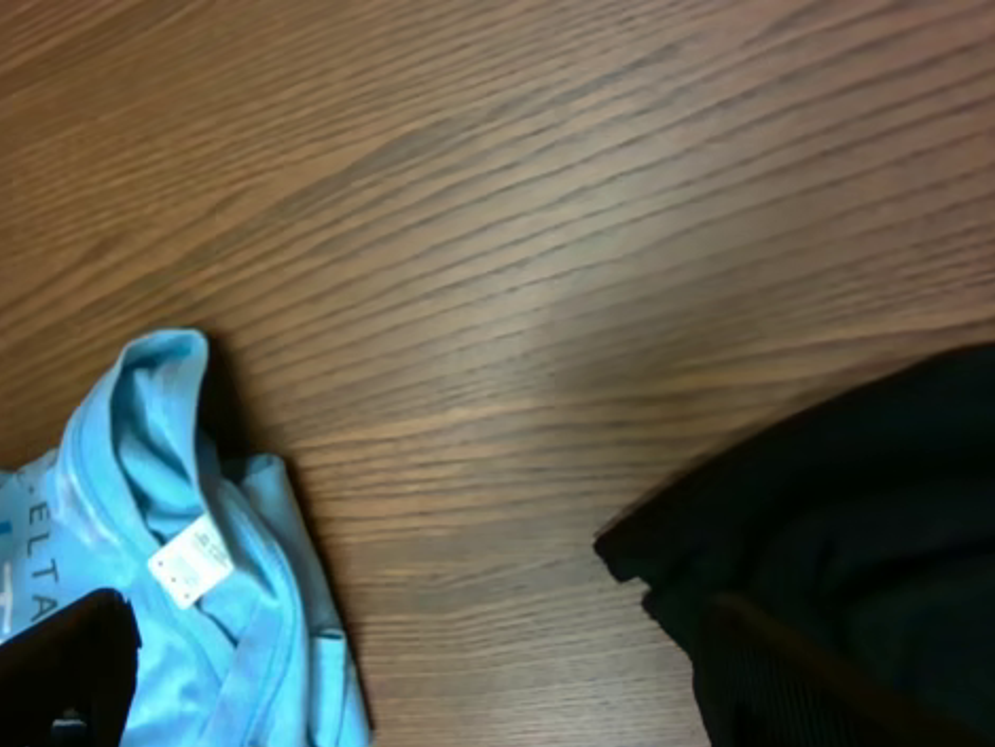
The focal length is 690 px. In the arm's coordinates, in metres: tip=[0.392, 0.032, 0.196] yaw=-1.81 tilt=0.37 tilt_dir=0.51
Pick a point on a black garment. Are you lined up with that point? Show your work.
Black garment: at (892, 519)
Where the gripper would land: (540, 387)
Gap right in the picture ≈ 0.129 m
Gap up in the picture ≈ -0.040 m
Picture right, in the arm's axes = (cos(yaw), sin(yaw)) = (cos(-1.81), sin(-1.81)) = (-0.237, -0.972)
Picture up, in the arm's axes = (-sin(yaw), cos(yaw)) = (0.972, -0.237)
Move = gap right × picture right + gap up × picture up = 0.129 × (-0.237, -0.972) + (-0.040) × (0.972, -0.237) = (-0.069, -0.116) m
New position = tip + move = (0.392, 0.032) + (-0.069, -0.116) = (0.323, -0.084) m
Distance to move = √((-0.069)² + (-0.116)²) = 0.135 m
Lined up (within 0.02 m)? 0.135 ≥ 0.02, so no
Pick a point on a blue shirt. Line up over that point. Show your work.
Blue shirt: at (45, 532)
Where the gripper would land: (540, 387)
Gap right in the picture ≈ -0.219 m
Gap up in the picture ≈ -0.070 m
Picture right, in the arm's axes = (cos(yaw), sin(yaw)) = (cos(-1.81), sin(-1.81)) = (-0.237, -0.972)
Picture up, in the arm's axes = (-sin(yaw), cos(yaw)) = (0.972, -0.237)
Move = gap right × picture right + gap up × picture up = -0.219 × (-0.237, -0.972) + (-0.070) × (0.972, -0.237) = (-0.016, 0.229) m
New position = tip + move = (0.392, 0.032) + (-0.016, 0.229) = (0.376, 0.261) m
Distance to move = √((-0.016)² + 0.229²) = 0.230 m
Lined up before the move (within 0.02 m)? 0.230 ≥ 0.02, so no
